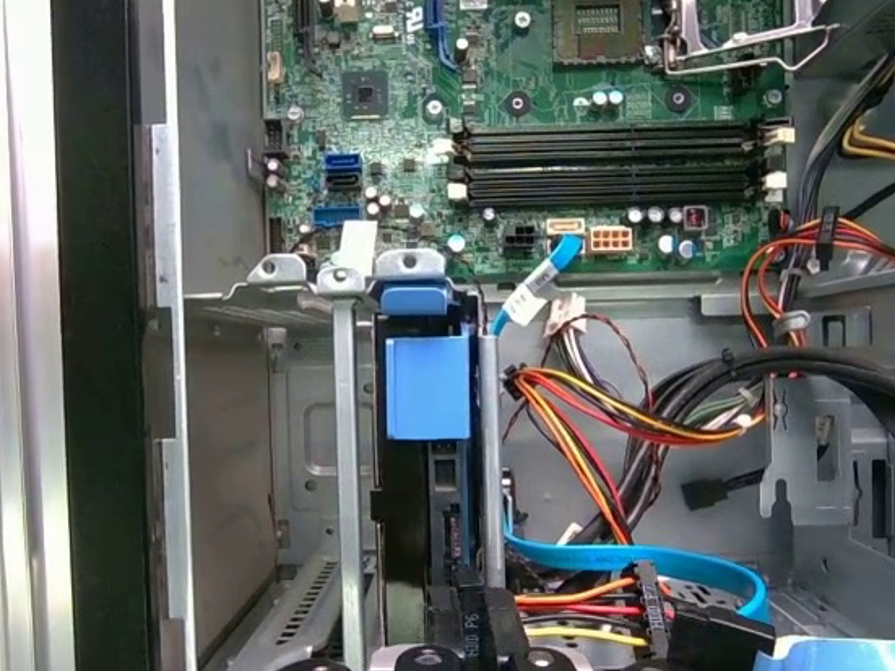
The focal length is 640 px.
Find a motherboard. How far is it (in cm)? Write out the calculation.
Position in the image: (489, 114)
Edges: (265, 125), (765, 125)
Span in pixels = 765 - 265 = 500 px
Real span ≈ 22.9 cm
Depth = focal length · real span / span in pixels = 640 · 22.9 / 500 = 29.3 cm
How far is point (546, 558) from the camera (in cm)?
21.1
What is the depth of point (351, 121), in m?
0.304
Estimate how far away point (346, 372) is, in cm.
16.9
